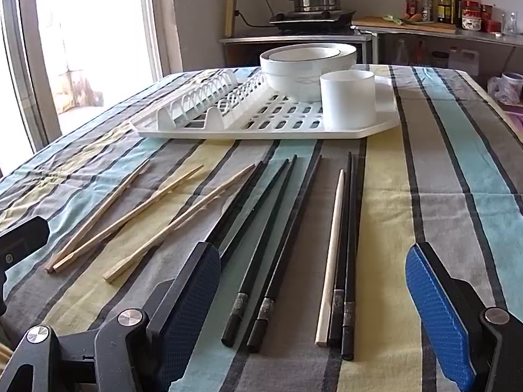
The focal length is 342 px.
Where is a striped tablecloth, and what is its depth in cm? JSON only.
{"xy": [479, 178], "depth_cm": 31.5}
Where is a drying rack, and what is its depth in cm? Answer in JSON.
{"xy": [258, 129], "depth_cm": 43.9}
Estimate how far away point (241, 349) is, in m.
0.170
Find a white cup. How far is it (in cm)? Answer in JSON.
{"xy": [349, 97], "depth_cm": 39.1}
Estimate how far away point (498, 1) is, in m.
1.393
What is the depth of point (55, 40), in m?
2.302
